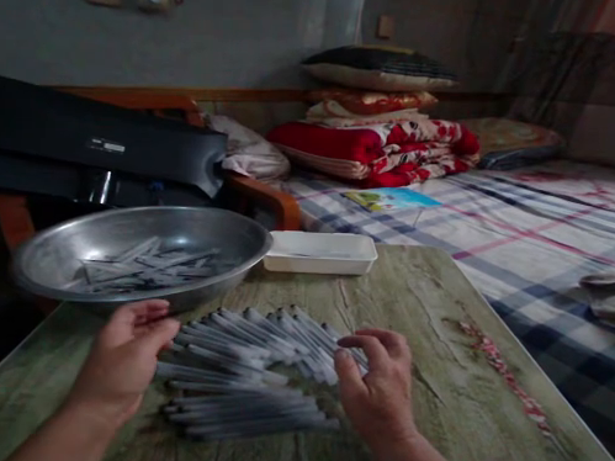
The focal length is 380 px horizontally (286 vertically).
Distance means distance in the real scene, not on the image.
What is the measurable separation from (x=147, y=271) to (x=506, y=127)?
1.911 m

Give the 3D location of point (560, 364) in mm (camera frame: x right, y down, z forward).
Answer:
(402, 285, 586)

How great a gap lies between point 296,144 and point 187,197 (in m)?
0.490

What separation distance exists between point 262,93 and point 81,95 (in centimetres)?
60.4

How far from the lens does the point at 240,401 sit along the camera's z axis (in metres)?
0.381

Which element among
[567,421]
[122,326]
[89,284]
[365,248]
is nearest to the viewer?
[122,326]

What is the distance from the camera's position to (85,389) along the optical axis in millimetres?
272

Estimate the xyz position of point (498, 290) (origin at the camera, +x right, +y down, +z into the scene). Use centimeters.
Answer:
(36.2, 15.4, 72.0)

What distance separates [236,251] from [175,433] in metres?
0.406

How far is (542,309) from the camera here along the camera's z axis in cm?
66.9

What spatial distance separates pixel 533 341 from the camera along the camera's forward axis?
2.025 feet

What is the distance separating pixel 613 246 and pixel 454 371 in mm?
738

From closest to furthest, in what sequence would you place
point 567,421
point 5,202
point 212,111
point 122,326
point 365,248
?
point 122,326, point 567,421, point 365,248, point 5,202, point 212,111

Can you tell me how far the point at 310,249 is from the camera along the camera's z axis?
76.6 cm

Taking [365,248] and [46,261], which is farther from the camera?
[365,248]

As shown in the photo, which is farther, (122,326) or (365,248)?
(365,248)

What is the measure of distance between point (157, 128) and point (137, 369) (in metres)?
1.211

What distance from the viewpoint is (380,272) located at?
2.332 ft

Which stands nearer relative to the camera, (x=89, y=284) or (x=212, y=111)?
(x=89, y=284)

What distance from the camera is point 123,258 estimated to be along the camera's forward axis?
0.677 metres

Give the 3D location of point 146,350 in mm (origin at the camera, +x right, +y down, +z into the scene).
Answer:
(-135, 134, 306)

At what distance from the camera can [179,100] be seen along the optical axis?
1344 millimetres

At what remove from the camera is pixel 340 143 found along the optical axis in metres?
1.251
